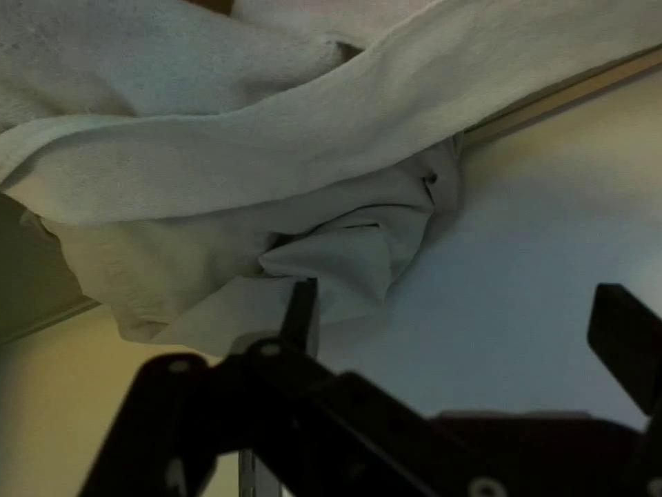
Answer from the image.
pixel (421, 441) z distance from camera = 79mm
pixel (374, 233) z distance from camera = 391mm
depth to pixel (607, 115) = 402mm
